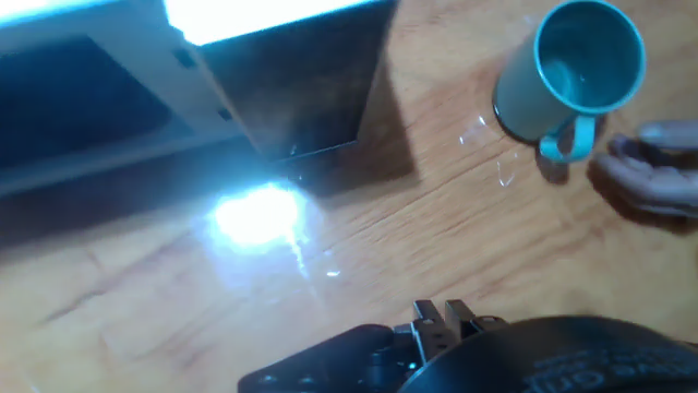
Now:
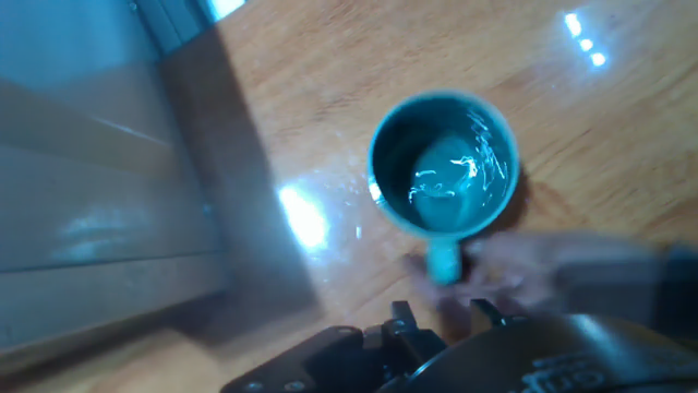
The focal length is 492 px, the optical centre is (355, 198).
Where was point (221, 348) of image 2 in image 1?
[331, 201]
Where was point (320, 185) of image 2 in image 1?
[428, 76]
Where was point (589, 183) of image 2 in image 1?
[641, 104]
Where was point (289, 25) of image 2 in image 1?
out of view
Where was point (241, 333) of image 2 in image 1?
[349, 190]
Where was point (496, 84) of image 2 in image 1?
hidden
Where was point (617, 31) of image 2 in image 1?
out of view
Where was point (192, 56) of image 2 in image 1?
out of view
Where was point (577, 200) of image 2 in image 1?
[632, 116]
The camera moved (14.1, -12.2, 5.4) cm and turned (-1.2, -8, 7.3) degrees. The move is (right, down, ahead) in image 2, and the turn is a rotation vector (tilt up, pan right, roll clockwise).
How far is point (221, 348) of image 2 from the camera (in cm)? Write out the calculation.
Match in image 1: (331, 201)
Lens distortion: small
Corrected for the turn = (331, 201) rotated by (1.2, 8, -7.3) degrees = (400, 189)
Shift in x = 400 − 221 = 179 px
Pixels from centre = 400 − 355 = 45 px
Depth = (focal length × move right − pixels from centre × move ahead) / shift = (492 × 14.1 − 45 × 5.4) / 179 = (6937.2 − 243) / 179 = 6694.2 / 179 = 37.4 cm
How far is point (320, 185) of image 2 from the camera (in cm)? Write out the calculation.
Match in image 1: (428, 76)
Lens distortion: small
Corrected for the turn = (428, 76) rotated by (1.2, 8, -7.3) degrees = (483, 48)
Shift in x = 483 − 320 = 163 px
Pixels from centre = 483 − 355 = 128 px
Depth = (focal length × move right − pixels from centre × move ahead) / shift = (492 × 14.1 − 128 × 5.4) / 163 = (6937.2 − 691.2) / 163 = 6246 / 163 = 38.3 cm
